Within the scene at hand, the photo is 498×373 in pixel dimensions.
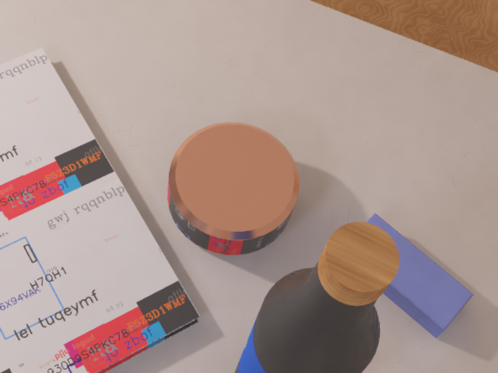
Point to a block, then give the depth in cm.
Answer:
[422,285], 59.5 cm

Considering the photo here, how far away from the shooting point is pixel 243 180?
595 mm

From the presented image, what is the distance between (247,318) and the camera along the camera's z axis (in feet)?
1.943

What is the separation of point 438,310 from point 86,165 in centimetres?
24.8

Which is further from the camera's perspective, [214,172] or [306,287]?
[214,172]

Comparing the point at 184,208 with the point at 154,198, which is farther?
the point at 154,198

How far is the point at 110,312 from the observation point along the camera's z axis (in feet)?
1.875

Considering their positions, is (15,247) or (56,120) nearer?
(15,247)

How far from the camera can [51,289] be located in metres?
0.574

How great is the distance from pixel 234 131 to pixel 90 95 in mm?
113

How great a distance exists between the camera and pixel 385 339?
0.597 meters

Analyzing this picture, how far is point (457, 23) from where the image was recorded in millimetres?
911

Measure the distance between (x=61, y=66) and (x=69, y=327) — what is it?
19.6 cm

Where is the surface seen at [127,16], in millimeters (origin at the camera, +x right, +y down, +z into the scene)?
(-90, -125, 682)

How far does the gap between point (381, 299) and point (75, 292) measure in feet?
0.649

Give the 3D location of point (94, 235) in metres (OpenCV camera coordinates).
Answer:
(-0.099, 0.032, 0.592)

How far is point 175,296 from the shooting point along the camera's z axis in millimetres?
581

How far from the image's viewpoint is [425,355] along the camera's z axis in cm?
59.5
